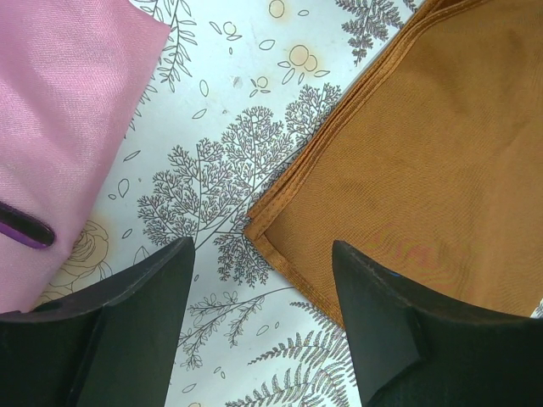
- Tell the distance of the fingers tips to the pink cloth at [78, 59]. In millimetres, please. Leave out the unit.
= 101
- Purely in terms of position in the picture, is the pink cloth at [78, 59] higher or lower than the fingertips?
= higher
